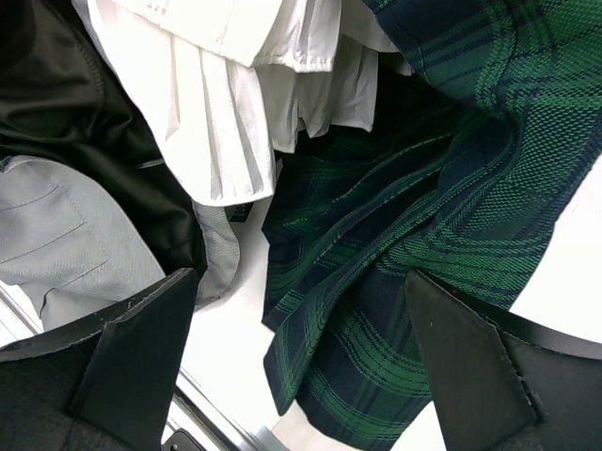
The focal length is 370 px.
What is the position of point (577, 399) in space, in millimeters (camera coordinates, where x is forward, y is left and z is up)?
(57, -43, -27)

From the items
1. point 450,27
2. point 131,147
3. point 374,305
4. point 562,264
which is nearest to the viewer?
point 450,27

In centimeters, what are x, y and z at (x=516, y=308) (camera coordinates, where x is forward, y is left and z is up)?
(42.2, -24.5, -9.2)

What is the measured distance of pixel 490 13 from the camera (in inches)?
4.30

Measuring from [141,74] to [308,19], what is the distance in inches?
3.59

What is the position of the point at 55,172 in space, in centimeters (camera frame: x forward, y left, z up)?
(28.6, 19.6, 4.5)

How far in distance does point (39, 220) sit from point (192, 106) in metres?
0.20

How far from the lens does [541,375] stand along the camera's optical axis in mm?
65

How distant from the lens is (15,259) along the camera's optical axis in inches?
11.84

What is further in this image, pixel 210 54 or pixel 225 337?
pixel 225 337

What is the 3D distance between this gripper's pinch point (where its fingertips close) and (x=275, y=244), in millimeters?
239

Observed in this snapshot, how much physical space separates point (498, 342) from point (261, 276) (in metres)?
0.33

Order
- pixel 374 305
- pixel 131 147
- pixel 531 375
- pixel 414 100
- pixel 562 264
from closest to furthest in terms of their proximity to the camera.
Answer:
pixel 531 375
pixel 374 305
pixel 131 147
pixel 414 100
pixel 562 264

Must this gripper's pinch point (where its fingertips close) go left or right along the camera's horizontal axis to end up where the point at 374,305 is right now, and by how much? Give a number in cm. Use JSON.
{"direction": "right", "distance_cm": 3.5}

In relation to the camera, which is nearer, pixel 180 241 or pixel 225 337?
pixel 180 241

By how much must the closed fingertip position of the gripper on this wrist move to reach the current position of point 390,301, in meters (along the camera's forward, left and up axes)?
(0.019, -0.041, -0.013)

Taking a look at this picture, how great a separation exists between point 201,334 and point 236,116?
0.807 feet

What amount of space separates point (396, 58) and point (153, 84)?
0.835 ft

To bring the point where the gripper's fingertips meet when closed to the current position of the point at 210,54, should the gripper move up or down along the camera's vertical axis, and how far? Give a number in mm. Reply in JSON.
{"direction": "up", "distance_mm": 104}

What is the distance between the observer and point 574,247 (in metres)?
0.46

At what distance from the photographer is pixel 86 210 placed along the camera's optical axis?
0.30 metres

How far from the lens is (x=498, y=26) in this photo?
0.11m

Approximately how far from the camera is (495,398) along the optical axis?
0.263 ft

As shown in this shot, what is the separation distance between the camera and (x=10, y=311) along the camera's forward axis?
0.35 m

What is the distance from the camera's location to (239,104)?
20.4 centimetres

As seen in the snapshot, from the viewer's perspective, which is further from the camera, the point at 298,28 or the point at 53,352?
the point at 298,28

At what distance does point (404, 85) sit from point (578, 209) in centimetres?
30.6
